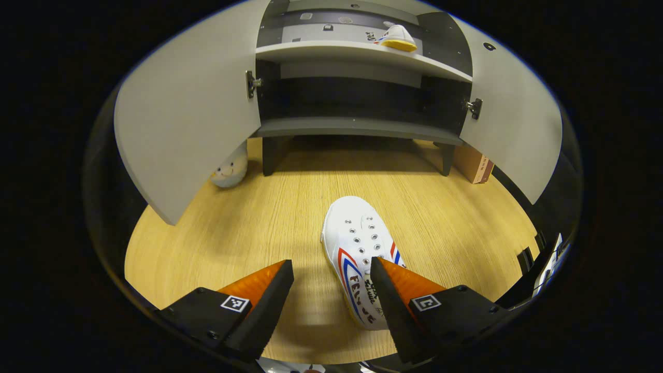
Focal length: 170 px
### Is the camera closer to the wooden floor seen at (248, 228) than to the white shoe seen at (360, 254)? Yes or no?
no

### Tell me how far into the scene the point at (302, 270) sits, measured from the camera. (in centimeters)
21.0

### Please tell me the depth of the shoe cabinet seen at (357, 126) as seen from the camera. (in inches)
11.5

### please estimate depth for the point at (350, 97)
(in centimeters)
50.7

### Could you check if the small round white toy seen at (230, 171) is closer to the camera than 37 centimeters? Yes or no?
yes

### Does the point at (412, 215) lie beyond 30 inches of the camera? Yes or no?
no

